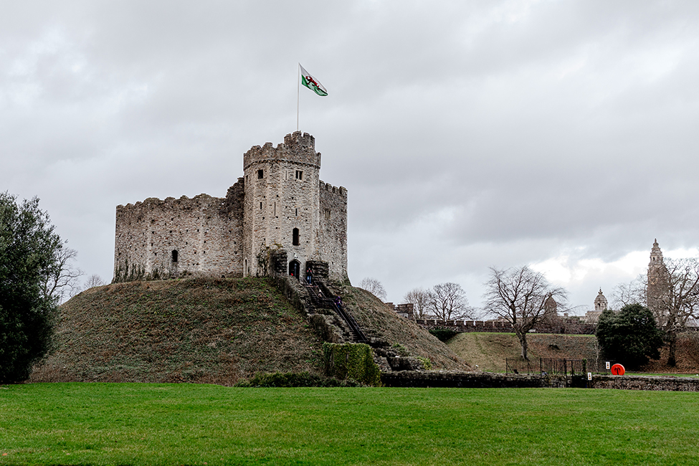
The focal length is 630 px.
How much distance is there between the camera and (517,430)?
40.8 ft

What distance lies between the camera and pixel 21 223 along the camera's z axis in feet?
77.9

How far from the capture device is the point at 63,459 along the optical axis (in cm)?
977

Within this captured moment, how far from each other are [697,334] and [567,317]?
1979 cm

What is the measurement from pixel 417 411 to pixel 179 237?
30007 mm

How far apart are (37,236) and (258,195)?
17152 mm

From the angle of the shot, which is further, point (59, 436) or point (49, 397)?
point (49, 397)

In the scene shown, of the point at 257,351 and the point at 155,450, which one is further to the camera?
the point at 257,351

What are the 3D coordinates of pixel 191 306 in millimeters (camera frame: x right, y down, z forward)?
(-8312, 3855, 33250)

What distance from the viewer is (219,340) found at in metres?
28.9

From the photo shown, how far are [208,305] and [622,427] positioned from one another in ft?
78.8

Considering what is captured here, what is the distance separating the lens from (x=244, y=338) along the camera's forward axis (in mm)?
28906

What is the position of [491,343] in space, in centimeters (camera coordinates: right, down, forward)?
(1209, 944, 5400)

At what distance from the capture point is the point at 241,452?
10422 mm

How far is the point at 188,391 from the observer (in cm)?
2009

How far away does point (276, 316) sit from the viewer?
3133cm

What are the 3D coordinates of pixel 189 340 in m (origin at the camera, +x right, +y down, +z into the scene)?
(-7.35, 4.96, 29.14)

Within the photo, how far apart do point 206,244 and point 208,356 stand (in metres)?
15.3

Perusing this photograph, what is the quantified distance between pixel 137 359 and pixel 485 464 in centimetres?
2123

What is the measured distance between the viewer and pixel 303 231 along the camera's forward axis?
39.2 meters

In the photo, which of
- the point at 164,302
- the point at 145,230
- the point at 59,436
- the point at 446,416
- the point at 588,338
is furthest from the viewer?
the point at 588,338

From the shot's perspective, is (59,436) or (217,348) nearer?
(59,436)

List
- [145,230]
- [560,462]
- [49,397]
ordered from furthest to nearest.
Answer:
[145,230], [49,397], [560,462]
